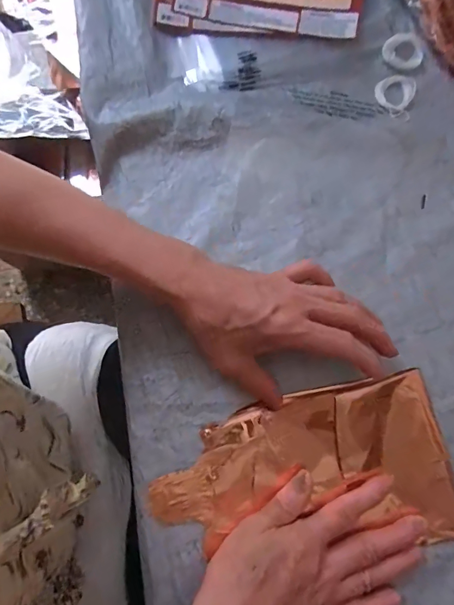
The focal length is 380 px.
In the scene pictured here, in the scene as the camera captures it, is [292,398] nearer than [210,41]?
Yes

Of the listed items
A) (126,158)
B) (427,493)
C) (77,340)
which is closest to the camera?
(427,493)

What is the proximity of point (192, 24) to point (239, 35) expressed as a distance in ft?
0.16

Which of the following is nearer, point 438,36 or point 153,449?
point 153,449

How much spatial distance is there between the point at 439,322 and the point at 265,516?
0.23m

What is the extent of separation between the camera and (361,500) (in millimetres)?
305

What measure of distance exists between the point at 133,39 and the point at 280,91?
0.517 feet

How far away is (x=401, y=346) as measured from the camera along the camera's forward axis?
1.114ft

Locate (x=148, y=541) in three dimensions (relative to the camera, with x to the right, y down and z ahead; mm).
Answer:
(-64, 194, 308)

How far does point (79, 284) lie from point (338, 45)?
0.88 meters

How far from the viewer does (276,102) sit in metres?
0.38

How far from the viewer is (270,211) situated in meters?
0.36

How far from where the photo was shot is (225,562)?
27.9cm

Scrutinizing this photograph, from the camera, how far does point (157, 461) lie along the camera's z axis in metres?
0.32

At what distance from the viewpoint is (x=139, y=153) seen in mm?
377

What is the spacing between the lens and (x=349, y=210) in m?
0.36

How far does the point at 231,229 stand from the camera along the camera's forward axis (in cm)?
36.0

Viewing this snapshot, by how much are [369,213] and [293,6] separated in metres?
0.24

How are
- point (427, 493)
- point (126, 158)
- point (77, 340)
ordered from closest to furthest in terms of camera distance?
point (427, 493), point (126, 158), point (77, 340)

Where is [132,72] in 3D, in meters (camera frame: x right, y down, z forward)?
(-0.095, -0.231, 0.380)

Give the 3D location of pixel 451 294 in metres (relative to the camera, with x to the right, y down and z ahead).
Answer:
(0.208, -0.007, 0.352)

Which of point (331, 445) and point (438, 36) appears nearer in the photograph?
point (331, 445)

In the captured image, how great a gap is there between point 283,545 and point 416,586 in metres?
0.12
